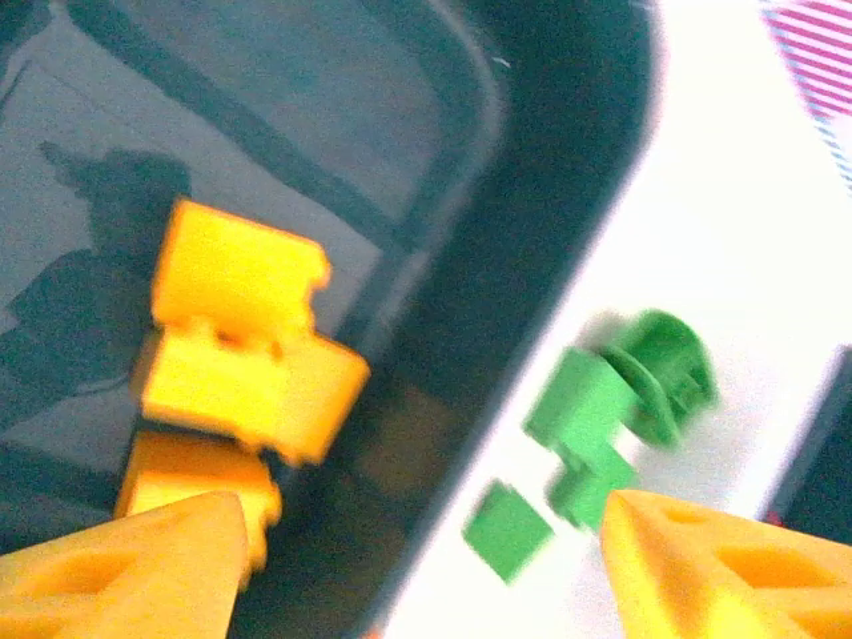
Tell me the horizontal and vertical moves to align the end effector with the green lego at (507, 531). Right: 3.8 cm; down: 10.9 cm
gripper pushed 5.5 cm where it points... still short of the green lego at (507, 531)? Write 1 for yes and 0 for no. 1
